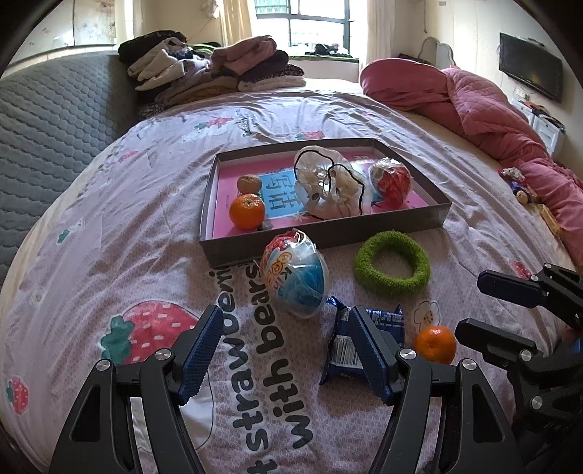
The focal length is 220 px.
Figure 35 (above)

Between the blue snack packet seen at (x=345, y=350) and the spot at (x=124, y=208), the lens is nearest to the blue snack packet seen at (x=345, y=350).
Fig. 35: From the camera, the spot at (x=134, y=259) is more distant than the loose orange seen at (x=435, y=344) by 4 inches.
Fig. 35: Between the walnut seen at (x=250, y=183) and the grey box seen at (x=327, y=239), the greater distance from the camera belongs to the walnut.
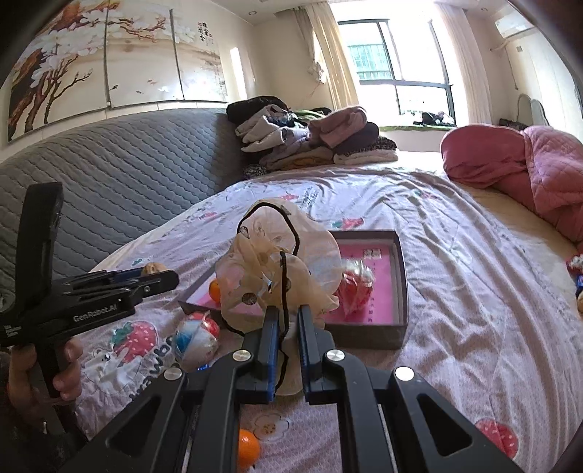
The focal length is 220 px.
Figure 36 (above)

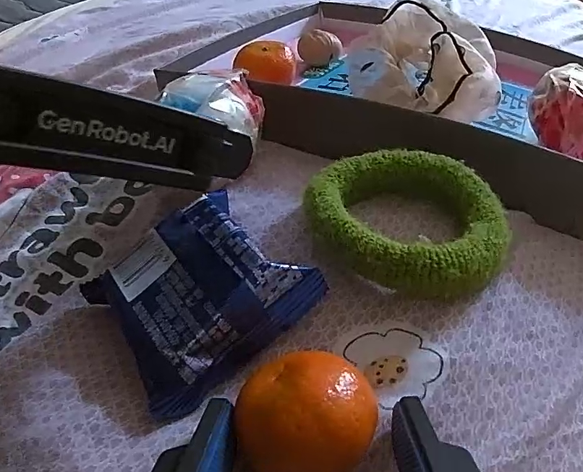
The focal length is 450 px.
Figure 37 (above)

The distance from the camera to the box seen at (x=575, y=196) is 7 inches.
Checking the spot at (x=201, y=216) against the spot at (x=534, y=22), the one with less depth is the spot at (x=201, y=216).
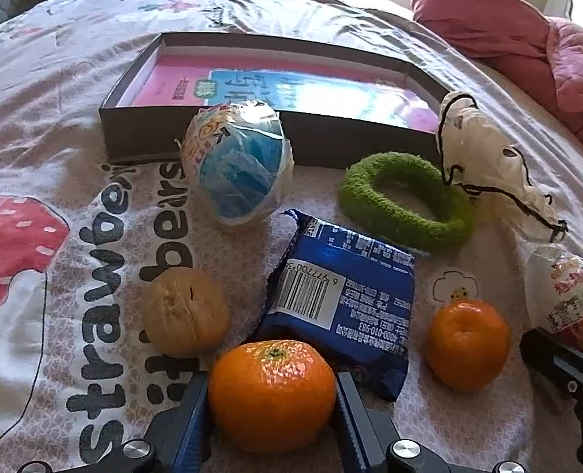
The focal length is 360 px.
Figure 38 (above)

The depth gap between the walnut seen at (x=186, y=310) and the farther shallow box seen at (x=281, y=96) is 7 inches.
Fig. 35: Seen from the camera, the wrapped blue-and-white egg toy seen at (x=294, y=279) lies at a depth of 6 inches.
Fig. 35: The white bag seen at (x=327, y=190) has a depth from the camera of 10 inches.
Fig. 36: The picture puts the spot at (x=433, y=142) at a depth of 83 inches.
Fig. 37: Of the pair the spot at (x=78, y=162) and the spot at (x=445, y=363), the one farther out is the spot at (x=445, y=363).
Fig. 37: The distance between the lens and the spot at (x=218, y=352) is 5 inches.
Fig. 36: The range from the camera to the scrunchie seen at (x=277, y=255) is 5 inches.
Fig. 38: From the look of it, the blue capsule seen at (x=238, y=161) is 5 inches from the camera.
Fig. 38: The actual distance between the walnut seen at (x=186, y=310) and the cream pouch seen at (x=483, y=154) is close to 6 inches.
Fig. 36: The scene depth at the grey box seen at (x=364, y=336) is 8 inches.
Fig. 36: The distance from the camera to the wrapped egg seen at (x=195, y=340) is 8 inches.
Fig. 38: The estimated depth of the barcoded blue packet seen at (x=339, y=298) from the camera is 5 inches.
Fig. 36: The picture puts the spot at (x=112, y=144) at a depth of 25 inches.
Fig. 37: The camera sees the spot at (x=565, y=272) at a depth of 6 inches.
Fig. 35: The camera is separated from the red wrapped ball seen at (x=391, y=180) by 10 inches.
